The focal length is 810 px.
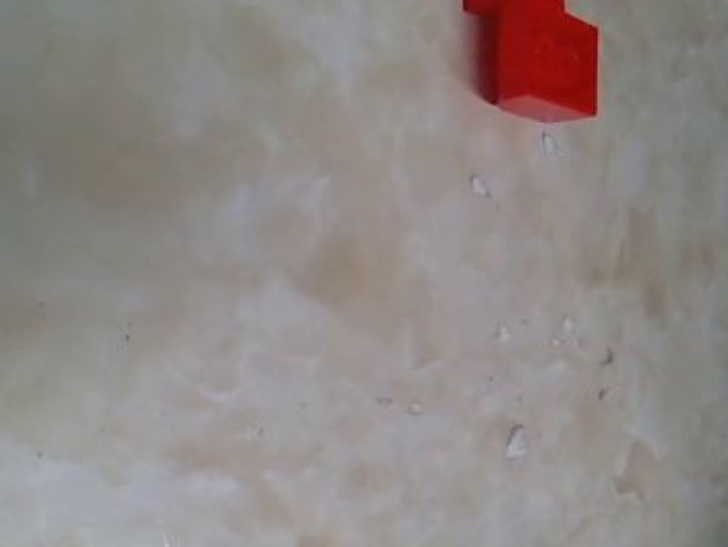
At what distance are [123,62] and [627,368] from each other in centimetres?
27.6

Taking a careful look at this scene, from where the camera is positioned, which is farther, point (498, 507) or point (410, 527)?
point (498, 507)

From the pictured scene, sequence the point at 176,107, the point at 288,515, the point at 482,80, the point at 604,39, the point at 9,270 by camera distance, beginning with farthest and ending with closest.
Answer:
the point at 604,39
the point at 482,80
the point at 288,515
the point at 176,107
the point at 9,270

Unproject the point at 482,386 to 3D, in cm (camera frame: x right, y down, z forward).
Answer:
(4.1, 4.0, 28.8)

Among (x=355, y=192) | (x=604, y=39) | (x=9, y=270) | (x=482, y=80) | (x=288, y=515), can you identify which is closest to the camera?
(x=9, y=270)

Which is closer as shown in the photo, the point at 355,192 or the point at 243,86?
the point at 243,86

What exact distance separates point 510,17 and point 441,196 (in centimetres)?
6.2

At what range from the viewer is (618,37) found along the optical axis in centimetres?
36.6

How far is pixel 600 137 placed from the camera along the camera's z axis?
0.354 metres

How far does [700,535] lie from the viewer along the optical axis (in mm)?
447

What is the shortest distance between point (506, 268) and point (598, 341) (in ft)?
0.258

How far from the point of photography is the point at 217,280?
0.199m

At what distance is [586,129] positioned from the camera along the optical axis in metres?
0.344

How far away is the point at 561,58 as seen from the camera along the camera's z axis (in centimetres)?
28.4

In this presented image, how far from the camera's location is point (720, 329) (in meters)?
0.464

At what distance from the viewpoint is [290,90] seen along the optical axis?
21.9cm

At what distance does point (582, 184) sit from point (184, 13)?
0.660 feet

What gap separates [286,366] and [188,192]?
2.16 inches

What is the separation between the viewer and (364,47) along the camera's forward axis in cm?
24.1

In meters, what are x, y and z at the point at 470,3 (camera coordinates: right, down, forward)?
(0.035, -0.090, 0.278)

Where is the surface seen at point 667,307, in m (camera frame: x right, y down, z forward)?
(0.148, 0.017, 0.410)

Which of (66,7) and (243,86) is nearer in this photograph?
(66,7)

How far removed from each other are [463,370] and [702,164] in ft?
0.764
